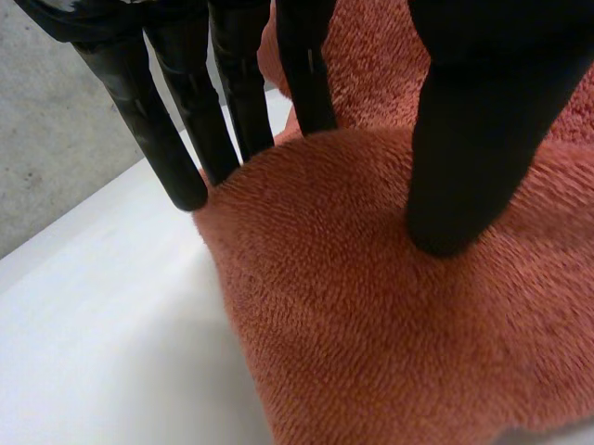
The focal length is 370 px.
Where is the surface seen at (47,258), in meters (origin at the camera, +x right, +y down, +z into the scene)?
(-0.306, 0.040, 0.441)

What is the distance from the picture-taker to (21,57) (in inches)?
22.23

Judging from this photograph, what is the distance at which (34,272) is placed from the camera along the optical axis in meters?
0.418

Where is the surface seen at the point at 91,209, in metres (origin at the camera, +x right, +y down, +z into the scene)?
(-0.317, -0.025, 0.556)

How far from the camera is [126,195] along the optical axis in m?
0.542

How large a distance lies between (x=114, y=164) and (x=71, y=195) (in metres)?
0.101

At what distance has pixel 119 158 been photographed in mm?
689

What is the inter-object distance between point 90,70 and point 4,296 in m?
0.446

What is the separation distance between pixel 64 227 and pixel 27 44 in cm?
30.6

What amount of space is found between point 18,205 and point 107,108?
0.778ft

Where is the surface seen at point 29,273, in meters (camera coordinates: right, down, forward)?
(-0.314, 0.056, 0.422)

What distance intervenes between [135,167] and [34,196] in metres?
0.172

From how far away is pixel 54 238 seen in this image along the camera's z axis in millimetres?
500

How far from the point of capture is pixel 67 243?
46.0 cm

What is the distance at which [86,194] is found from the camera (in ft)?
2.072

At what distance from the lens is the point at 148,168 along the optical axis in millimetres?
638

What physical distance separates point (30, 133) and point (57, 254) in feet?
0.837

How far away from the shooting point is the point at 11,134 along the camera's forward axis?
546mm
